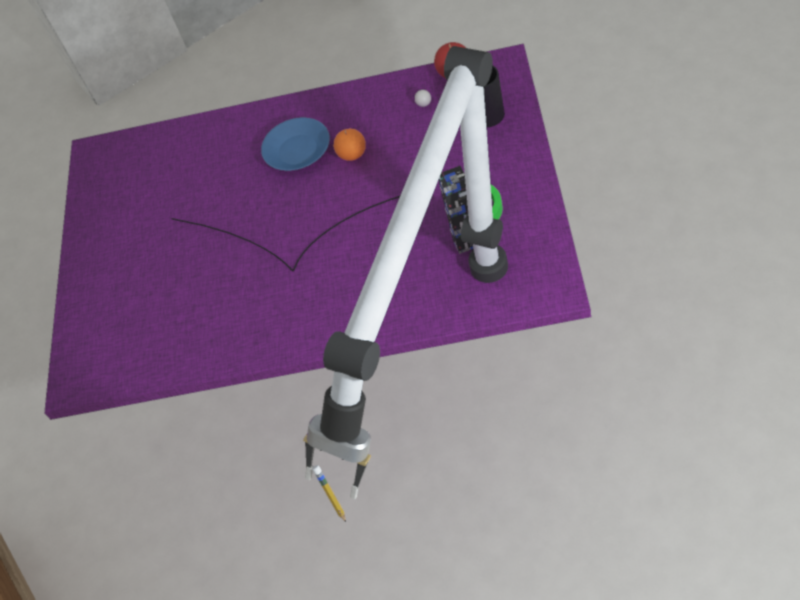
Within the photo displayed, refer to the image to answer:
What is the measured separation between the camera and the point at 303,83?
3449mm

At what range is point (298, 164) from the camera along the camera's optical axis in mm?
2204

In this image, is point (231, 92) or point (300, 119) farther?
point (231, 92)

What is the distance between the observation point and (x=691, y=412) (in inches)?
100.99

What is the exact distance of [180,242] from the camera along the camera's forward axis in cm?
215.2

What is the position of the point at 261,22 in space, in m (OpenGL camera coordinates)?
(-0.464, 0.929, -3.655)

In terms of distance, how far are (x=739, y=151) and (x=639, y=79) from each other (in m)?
0.394

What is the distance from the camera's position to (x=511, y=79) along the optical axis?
7.335ft

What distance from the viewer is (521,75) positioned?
2237 millimetres

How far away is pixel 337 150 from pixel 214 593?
3.571ft

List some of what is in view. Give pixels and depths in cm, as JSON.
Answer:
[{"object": "plate", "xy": [295, 144], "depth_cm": 224.0}]

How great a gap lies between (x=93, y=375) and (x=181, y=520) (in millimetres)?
760

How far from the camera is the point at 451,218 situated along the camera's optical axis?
6.310 feet

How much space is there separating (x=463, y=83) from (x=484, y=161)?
0.605 ft

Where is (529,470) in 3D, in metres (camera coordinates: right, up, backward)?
(0.303, -0.399, -2.559)

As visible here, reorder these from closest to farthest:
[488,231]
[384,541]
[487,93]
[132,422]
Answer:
1. [488,231]
2. [487,93]
3. [384,541]
4. [132,422]

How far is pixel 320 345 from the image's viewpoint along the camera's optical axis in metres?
1.951

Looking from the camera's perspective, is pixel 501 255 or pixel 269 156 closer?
pixel 501 255
